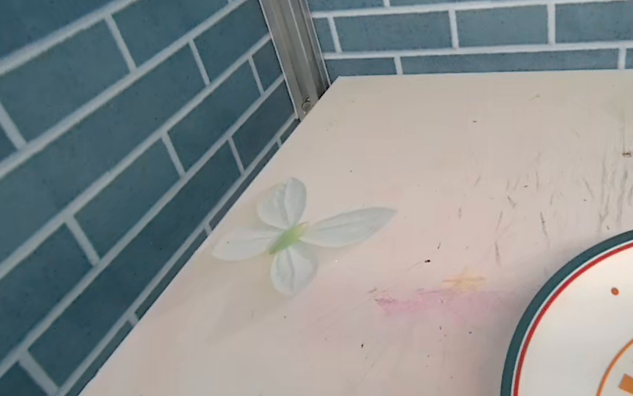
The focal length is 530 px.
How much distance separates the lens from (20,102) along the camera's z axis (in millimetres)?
343

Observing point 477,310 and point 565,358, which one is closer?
point 565,358

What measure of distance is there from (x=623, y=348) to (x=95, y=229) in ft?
1.065

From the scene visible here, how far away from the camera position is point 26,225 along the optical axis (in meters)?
0.348

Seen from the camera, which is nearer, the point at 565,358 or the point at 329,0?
the point at 565,358

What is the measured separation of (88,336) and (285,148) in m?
0.184

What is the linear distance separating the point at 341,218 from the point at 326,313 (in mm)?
79

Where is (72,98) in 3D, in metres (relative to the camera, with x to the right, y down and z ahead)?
(-0.140, -0.057, 0.371)

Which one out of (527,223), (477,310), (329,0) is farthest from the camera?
(329,0)

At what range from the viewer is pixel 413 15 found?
50.7cm

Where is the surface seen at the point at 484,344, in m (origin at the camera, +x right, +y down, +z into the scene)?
(0.083, 0.068, 0.249)

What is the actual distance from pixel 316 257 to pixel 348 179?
3.07 inches

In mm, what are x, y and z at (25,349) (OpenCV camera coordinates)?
(-156, 80, 350)

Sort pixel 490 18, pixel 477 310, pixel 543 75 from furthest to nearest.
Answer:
1. pixel 490 18
2. pixel 543 75
3. pixel 477 310

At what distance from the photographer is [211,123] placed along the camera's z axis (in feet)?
1.548

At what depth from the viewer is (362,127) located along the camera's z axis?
45.4 cm

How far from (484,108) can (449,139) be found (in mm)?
49

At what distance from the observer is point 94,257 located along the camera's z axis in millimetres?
386

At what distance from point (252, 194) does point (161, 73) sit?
10.5 centimetres

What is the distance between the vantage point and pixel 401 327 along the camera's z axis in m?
0.274

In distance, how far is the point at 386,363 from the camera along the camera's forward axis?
262mm

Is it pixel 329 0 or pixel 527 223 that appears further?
pixel 329 0

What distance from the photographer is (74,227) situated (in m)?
0.374
